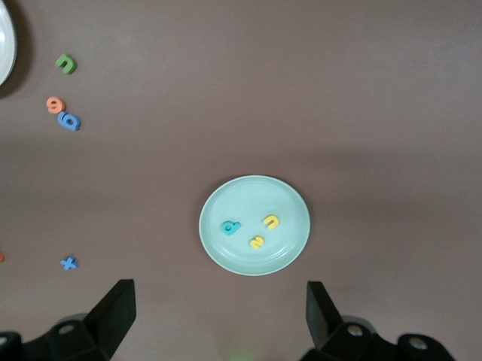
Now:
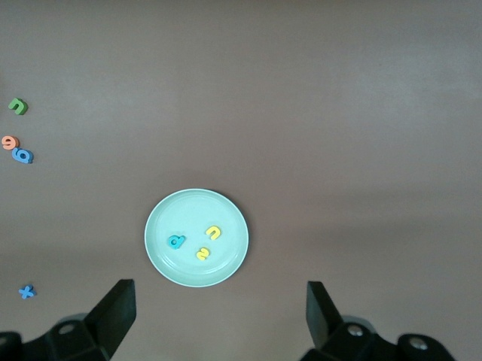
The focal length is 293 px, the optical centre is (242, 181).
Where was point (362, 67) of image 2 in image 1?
[467, 53]
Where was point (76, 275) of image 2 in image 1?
[120, 252]
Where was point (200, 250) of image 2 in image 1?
[255, 238]
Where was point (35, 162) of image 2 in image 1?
[83, 129]
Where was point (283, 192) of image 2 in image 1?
[351, 185]
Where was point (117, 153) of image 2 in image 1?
[174, 128]
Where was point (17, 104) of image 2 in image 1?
[65, 61]
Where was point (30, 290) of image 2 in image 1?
[72, 262]
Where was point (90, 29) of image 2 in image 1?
out of view
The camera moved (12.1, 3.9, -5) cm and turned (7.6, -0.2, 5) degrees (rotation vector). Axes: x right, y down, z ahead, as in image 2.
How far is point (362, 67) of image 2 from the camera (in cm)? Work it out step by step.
Same point in image 1: (467, 53)
Lens distortion: small
Corrected for the turn = (467, 53) rotated by (-7.6, 0.2, -5) degrees = (447, 79)
Parallax in x = 447 − 362 = 85 px
Pixels from centre = 447 − 242 = 205 px
Depth = (focal length × move right − pixels from centre × move ahead) ÷ parallax = (293 × 12.1 − 205 × (-5)) ÷ 85 = (3545.3 − (-1025)) ÷ 85 = 4570.3 ÷ 85 = 53.8 cm
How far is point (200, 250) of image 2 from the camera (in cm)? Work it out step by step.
Same point in image 1: (255, 238)
Lens distortion: small
Corrected for the turn = (255, 238) rotated by (-7.6, 0.2, -5) degrees = (263, 278)
Parallax in x = 263 − 200 = 63 px
Pixels from centre = 263 − 242 = 21 px
Depth = (focal length × move right − pixels from centre × move ahead) ÷ parallax = (293 × 12.1 − 21 × (-5)) ÷ 63 = (3545.3 − (-105)) ÷ 63 = 3650.3 ÷ 63 = 57.9 cm
